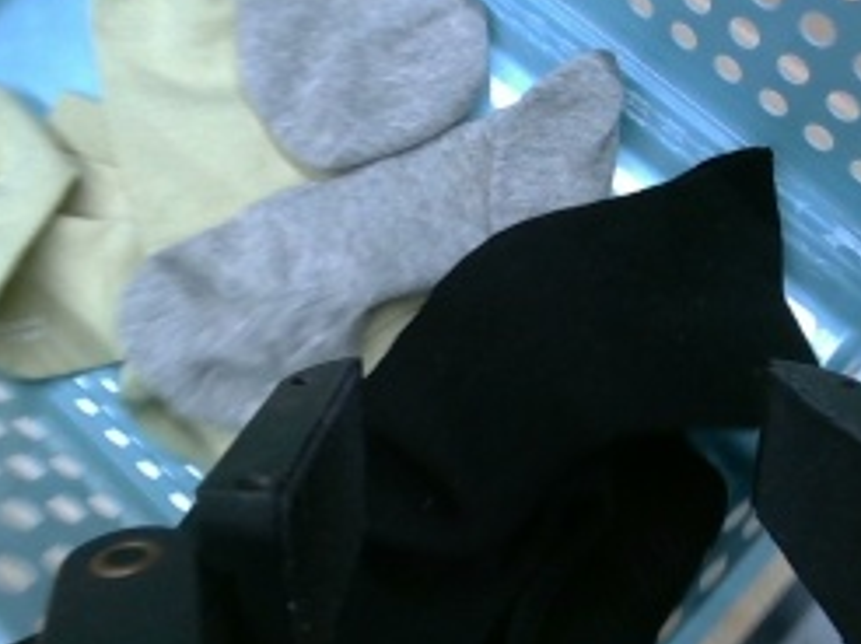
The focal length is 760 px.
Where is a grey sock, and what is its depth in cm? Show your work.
Location: (246, 306)
Endpoints: (140, 376), (617, 75)
Apparent size = sqrt((617 - 140)**2 + (376 - 75)**2) = 564 px
Physical size ~ 14.7 cm
Distance from the camera = focal length * physical size / apparent size = 760 * 14.7 / 564 = 19.8 cm
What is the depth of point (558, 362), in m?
0.18
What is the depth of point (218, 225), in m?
0.21
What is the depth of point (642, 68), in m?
0.22
